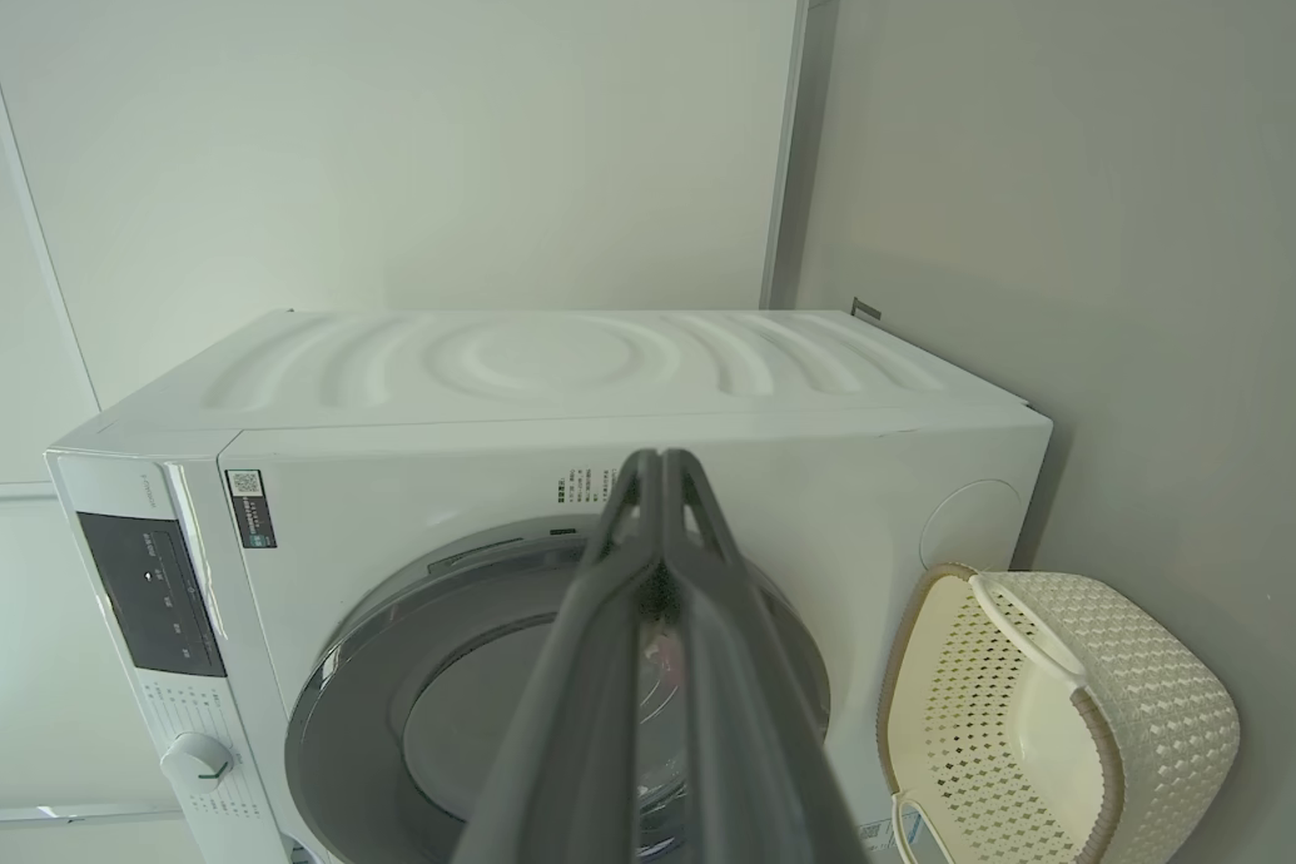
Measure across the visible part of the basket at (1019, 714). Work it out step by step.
Real size ≈ 28.7 cm
Edges: (879, 714), (1236, 714)
Size in pixels = 1236 − 879 = 357 px
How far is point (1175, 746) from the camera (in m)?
0.377
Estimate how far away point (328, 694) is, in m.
0.474
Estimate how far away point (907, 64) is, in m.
0.761
